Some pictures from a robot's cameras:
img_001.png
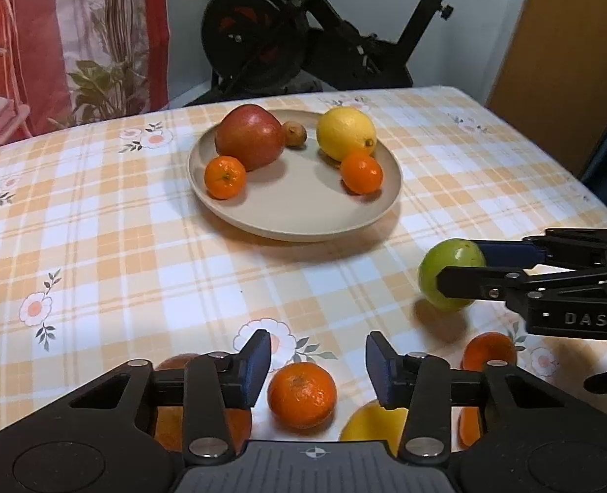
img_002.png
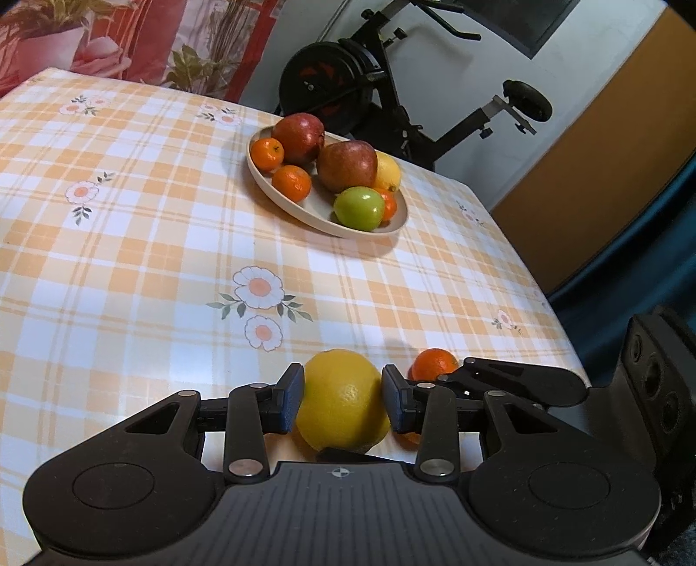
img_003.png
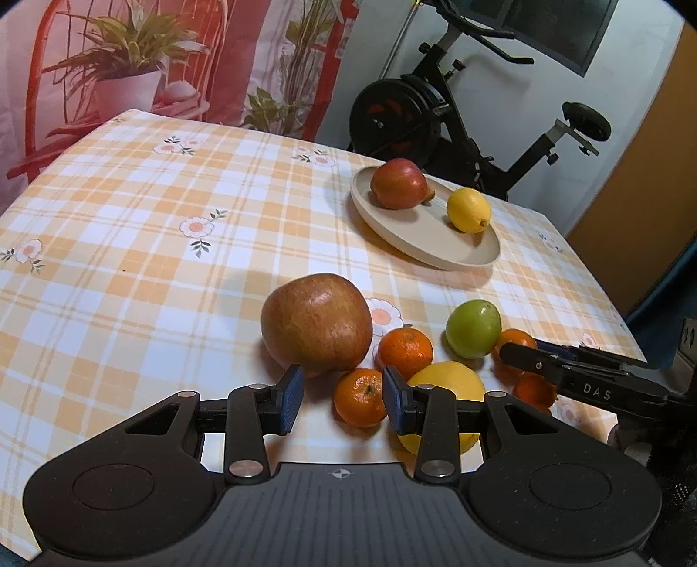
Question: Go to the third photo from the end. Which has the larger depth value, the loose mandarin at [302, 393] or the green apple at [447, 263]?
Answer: The green apple is further.

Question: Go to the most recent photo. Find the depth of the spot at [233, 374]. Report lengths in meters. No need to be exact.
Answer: Estimated at 0.19 m.

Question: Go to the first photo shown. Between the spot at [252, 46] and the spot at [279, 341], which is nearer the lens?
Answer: Looks like the spot at [279, 341].

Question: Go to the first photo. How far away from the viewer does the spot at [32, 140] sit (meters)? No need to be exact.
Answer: I'd say 0.37 m.

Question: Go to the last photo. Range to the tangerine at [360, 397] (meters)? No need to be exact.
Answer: Estimated at 0.18 m.

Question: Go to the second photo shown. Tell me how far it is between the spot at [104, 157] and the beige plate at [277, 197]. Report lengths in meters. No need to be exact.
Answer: The distance is about 0.18 m.

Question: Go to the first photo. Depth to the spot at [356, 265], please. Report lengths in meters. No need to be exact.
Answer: About 0.29 m.

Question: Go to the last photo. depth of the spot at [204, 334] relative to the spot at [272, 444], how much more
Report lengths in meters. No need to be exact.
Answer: Roughly 0.03 m.

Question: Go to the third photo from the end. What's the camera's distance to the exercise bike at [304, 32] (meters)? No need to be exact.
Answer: The camera is 1.15 m from the exercise bike at [304, 32].

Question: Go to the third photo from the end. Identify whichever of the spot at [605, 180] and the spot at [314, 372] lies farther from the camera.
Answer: It's the spot at [605, 180].

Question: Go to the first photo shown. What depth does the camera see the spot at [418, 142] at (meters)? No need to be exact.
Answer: It's about 0.43 m away.

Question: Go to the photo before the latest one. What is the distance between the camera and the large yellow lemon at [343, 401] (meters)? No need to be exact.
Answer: Maybe 0.14 m.

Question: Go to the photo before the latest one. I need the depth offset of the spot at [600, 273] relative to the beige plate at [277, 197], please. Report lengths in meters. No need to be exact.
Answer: The spot at [600, 273] is farther by 0.45 m.

